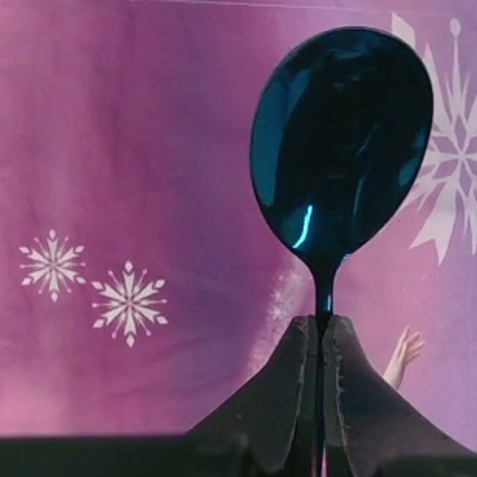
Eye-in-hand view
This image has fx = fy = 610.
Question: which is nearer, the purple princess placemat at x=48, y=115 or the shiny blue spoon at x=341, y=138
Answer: the shiny blue spoon

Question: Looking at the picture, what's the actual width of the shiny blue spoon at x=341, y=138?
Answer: 0.038 metres

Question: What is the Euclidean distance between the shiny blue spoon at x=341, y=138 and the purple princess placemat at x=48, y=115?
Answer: 0.233 metres

